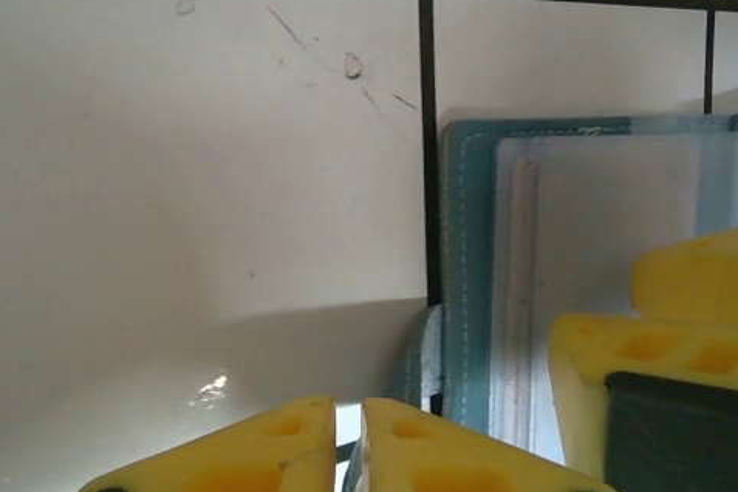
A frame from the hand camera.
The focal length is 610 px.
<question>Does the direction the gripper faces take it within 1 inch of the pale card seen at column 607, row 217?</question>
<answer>no</answer>
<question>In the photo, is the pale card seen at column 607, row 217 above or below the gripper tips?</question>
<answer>above</answer>
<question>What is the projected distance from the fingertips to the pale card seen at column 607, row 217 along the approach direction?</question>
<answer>0.069 metres</answer>
